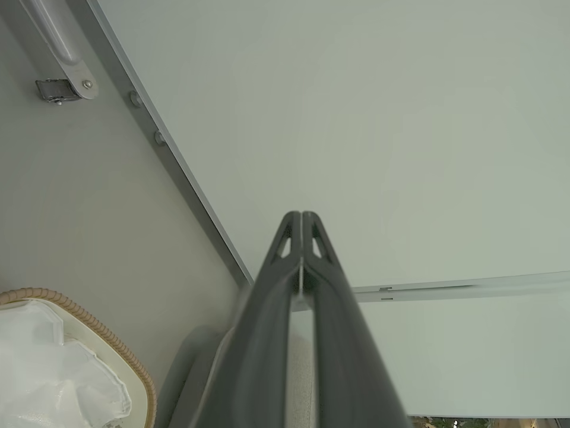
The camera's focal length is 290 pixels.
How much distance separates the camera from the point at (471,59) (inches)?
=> 17.0
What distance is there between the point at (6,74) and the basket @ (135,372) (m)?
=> 0.476
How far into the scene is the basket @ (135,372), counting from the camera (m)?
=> 0.405
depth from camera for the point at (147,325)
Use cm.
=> 60.3
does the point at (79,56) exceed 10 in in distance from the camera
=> yes
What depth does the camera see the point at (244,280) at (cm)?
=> 100.6
